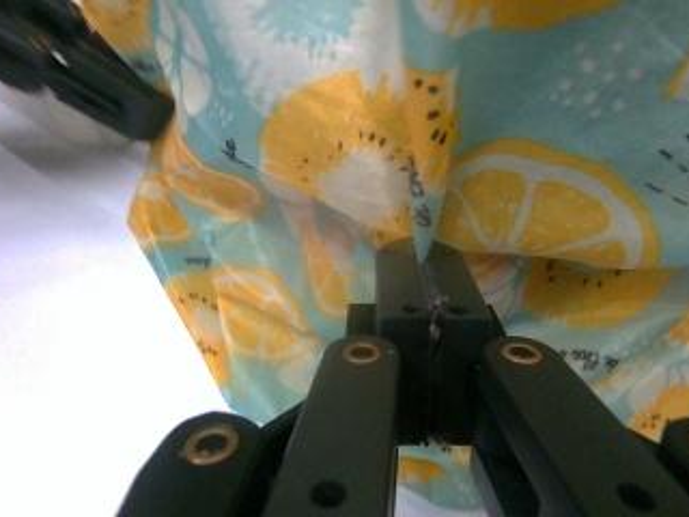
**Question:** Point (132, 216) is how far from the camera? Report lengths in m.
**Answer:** Approx. 0.197 m.

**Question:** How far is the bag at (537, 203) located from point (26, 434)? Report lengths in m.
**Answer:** Approx. 0.192 m.

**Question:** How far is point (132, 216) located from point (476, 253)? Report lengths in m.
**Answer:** Approx. 0.146 m.

